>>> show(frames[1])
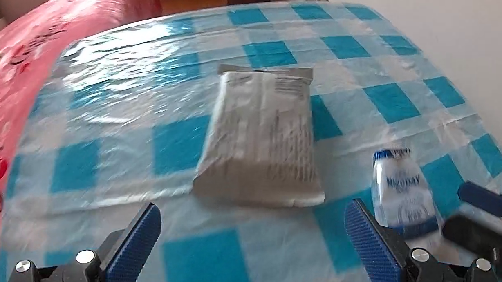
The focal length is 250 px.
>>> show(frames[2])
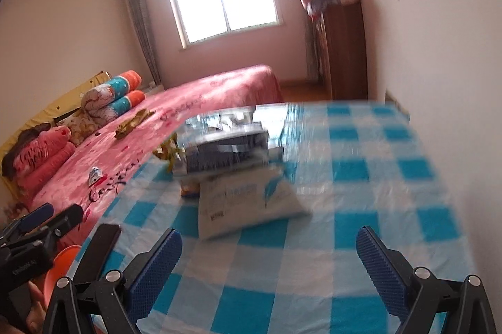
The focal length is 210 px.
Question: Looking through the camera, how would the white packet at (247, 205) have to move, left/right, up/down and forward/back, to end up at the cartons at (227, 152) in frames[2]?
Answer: left by 3.0 cm, up by 7.0 cm, forward by 2.9 cm

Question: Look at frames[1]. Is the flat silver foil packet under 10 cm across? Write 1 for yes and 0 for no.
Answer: 1

